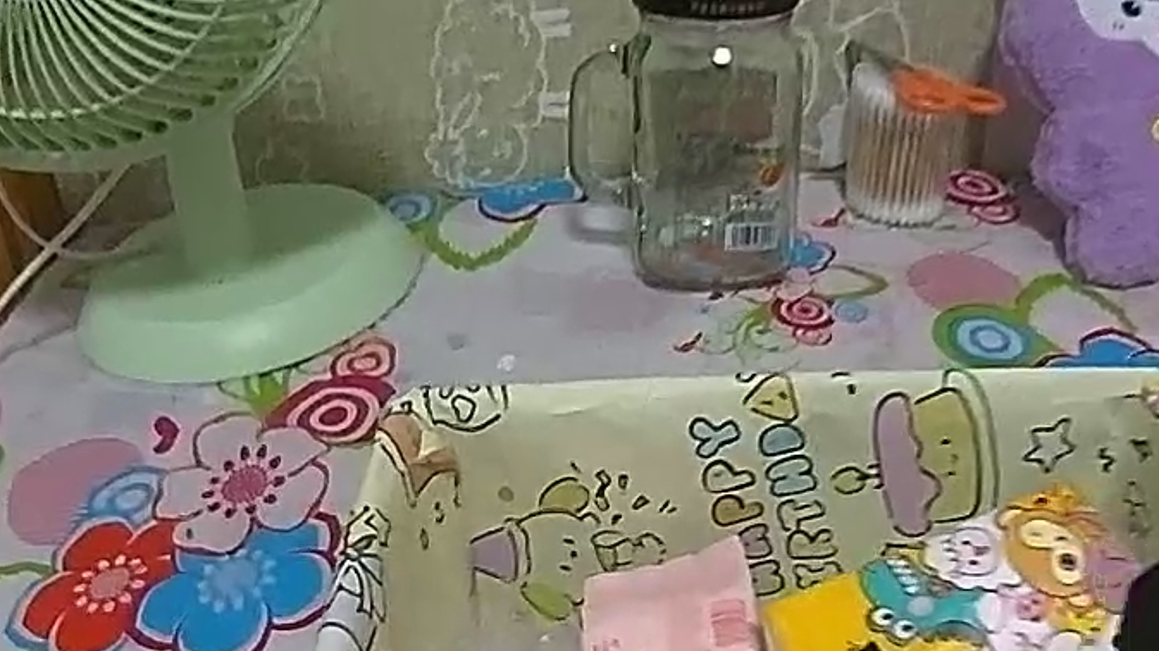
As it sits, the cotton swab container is eight centimetres tall.
